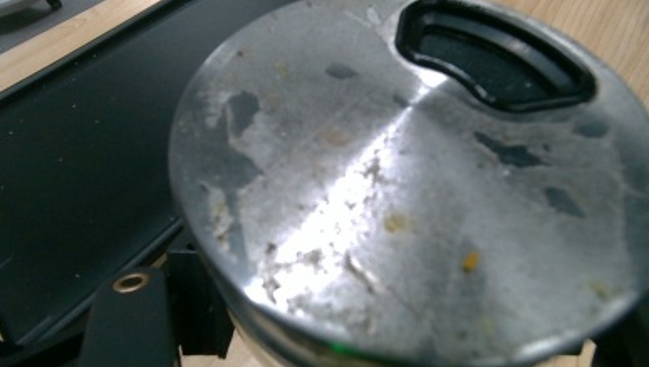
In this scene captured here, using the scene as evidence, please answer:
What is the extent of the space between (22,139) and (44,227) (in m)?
0.08

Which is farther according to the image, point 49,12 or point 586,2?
point 49,12

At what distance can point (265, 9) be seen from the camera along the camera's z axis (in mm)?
293

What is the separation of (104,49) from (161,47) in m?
0.04

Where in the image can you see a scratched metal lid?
(416,178)

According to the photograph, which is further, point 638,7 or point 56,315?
point 638,7

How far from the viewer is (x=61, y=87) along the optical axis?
253mm

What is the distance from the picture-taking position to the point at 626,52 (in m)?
0.25

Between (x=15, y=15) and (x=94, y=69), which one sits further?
(x=15, y=15)

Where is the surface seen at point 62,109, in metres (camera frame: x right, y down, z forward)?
(-0.172, -0.049, 0.240)

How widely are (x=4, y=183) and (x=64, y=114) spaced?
2.18 inches

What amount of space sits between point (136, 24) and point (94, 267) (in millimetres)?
201

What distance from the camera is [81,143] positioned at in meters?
0.22

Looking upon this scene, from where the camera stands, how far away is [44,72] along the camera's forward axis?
0.25 m

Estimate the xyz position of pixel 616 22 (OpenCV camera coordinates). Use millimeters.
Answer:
(220, -121, 272)

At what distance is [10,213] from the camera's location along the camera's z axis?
19.4 cm

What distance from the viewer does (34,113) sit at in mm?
240

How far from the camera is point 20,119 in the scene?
0.24m
